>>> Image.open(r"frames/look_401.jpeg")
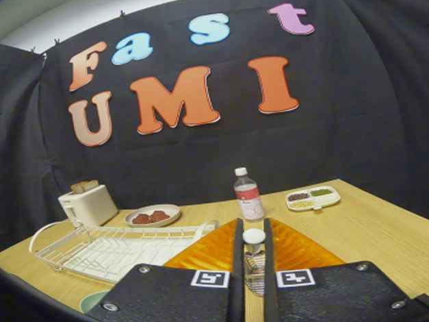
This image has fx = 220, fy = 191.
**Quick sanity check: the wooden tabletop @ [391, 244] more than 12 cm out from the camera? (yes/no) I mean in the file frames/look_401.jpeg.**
Yes

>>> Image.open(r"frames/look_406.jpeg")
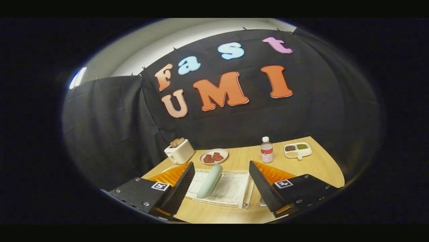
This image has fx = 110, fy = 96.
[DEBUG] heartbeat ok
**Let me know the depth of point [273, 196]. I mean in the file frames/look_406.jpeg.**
5.8 cm from the camera.

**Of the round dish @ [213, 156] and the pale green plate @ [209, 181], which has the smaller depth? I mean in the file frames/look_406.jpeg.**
The pale green plate, I think.

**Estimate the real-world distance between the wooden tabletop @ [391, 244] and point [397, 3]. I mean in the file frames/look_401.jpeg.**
100.7 cm or so.

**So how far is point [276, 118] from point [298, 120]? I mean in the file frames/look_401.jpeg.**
Around 8.4 cm.

